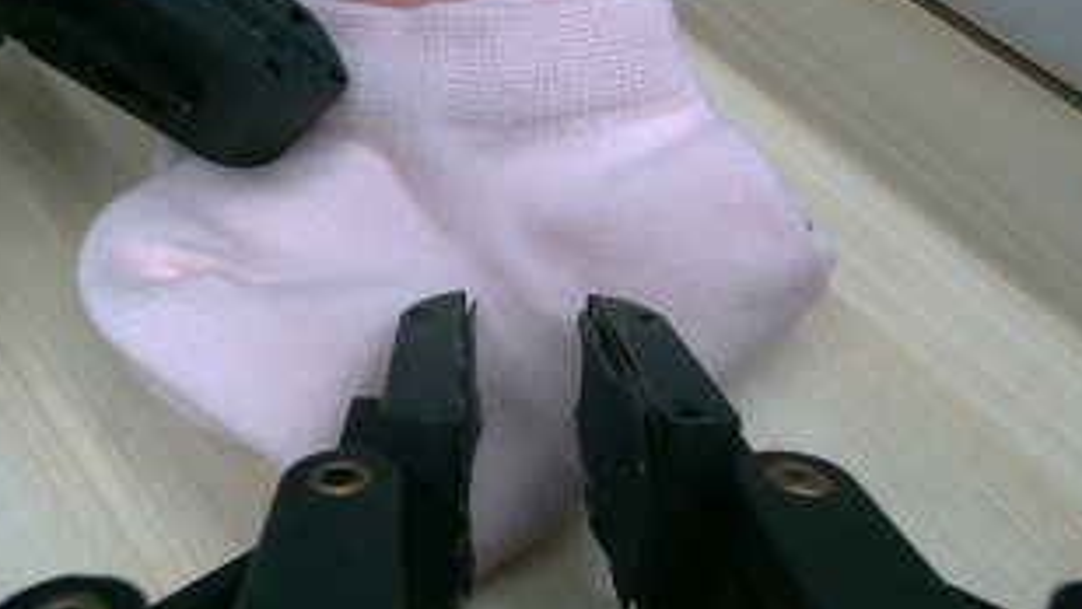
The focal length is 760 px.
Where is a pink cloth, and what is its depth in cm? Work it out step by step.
Location: (519, 169)
Edges: (221, 436), (675, 40)
Span in pixels = √((675 − 221)² + (436 − 40)²) = 602 px
True span ≈ 8.0 cm
Distance = focal length × true span / span in pixels = 760 × 8.0 / 602 = 10.1 cm
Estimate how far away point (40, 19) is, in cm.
9.5
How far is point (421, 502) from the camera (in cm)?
6.9
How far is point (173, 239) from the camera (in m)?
0.095
